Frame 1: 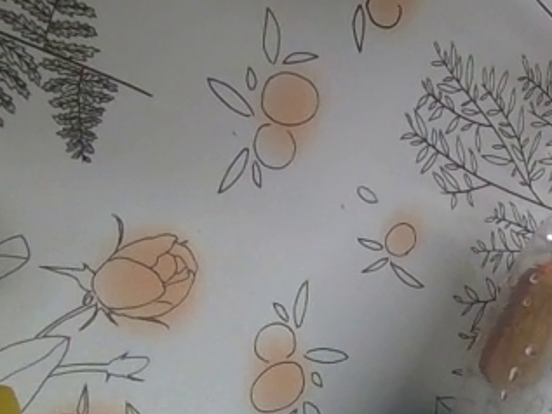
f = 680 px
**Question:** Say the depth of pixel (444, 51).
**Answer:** I'd say 0.151 m.

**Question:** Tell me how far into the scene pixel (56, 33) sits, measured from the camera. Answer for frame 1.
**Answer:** 0.117 m, roughly.

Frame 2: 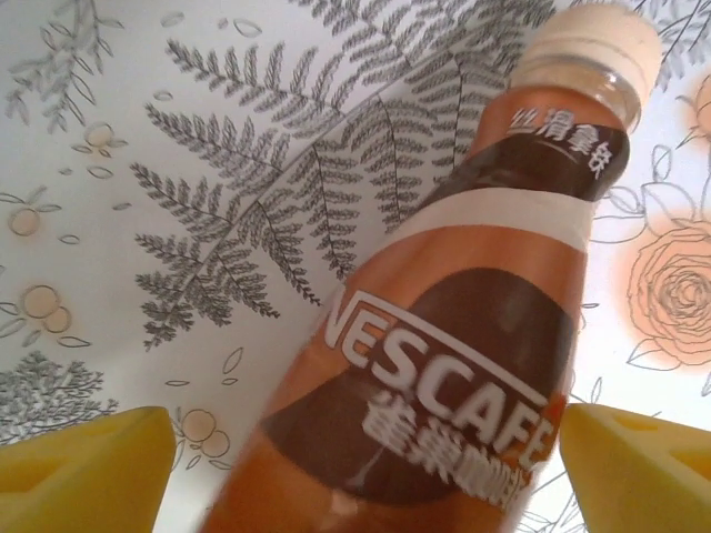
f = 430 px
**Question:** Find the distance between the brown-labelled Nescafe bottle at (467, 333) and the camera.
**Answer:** 0.073 m.

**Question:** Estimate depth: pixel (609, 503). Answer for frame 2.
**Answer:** Somewhere near 0.079 m.

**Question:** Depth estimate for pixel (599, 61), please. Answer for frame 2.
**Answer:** Maybe 0.094 m.

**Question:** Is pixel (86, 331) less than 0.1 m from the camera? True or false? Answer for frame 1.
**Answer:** False

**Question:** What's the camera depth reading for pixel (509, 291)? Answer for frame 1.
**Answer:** Its depth is about 0.173 m.

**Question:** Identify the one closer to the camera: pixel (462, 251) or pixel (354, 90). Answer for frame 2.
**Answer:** Pixel (462, 251) is in front.

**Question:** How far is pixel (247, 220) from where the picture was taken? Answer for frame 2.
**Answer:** Close to 0.128 m.

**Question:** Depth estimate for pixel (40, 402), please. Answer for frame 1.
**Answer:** 0.128 m from the camera.

